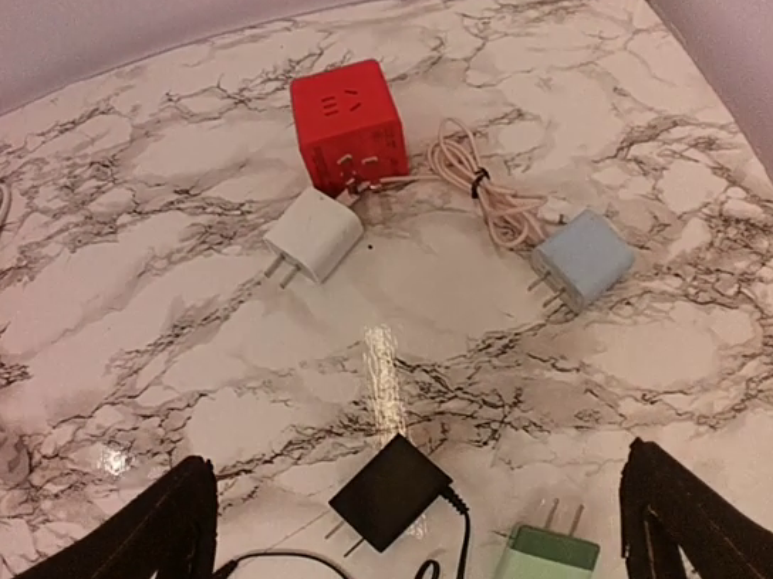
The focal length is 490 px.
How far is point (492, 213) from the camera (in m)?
0.293
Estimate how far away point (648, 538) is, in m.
0.079
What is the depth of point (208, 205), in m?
0.324
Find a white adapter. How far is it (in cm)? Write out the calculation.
Position in the image: (317, 229)
Edge pixels: (280, 218), (336, 264)
Apparent span = sqrt((336 - 280)^2 + (264 - 218)^2) = 72 px
Actual span: about 4.2 cm
Depth = focal length * actual span / apparent span = 490 * 4.2 / 72 = 28.6 cm
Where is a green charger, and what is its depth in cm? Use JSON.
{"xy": [542, 555], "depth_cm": 18.0}
